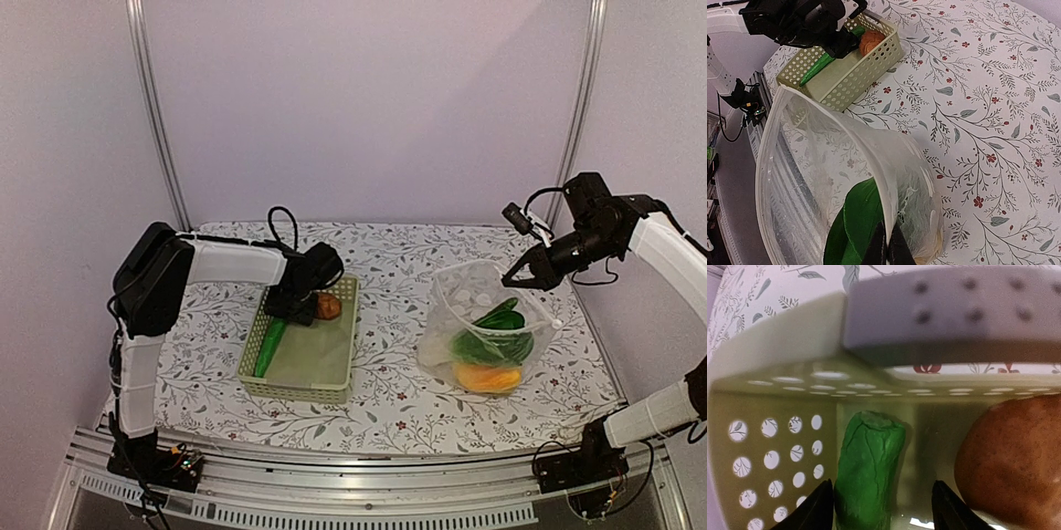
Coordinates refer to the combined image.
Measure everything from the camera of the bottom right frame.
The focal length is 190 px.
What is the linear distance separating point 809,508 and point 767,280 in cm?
23.5

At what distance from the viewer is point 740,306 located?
0.188 m

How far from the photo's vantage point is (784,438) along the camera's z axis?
0.077 metres

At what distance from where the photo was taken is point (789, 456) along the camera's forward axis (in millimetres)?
80

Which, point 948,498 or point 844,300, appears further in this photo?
point 948,498

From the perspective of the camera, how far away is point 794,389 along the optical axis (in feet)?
0.201

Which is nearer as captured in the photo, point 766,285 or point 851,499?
point 851,499

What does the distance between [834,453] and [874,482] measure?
0.044m

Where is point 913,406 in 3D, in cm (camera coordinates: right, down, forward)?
(1.7, 0.6, 10.0)

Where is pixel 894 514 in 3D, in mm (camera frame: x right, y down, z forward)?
(8, 75, 102)

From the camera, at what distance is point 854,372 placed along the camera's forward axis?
0.132ft

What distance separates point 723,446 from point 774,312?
152 mm

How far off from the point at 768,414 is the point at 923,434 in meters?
0.077

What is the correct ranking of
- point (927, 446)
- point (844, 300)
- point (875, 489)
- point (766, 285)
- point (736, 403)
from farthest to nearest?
point (766, 285), point (927, 446), point (875, 489), point (736, 403), point (844, 300)

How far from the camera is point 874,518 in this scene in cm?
7.7

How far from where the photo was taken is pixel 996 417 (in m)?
0.058

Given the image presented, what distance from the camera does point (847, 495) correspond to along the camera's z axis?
8.0 centimetres
